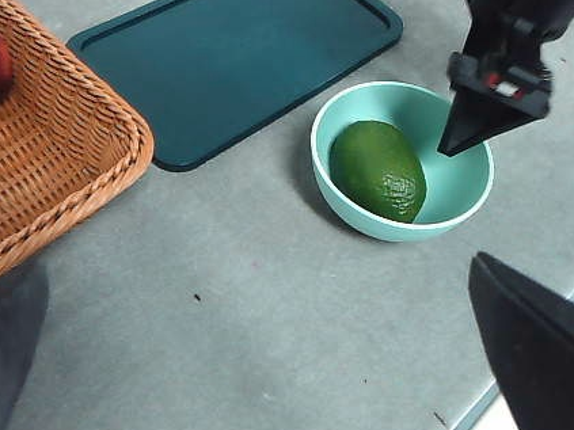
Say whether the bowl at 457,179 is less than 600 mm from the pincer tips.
Yes.

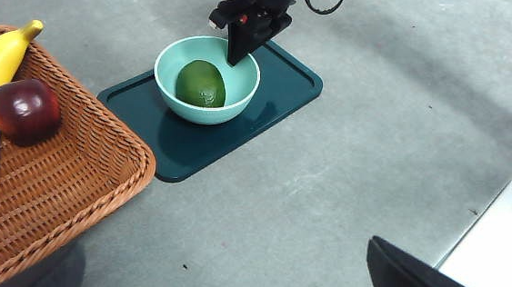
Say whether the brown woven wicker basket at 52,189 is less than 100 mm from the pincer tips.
No.

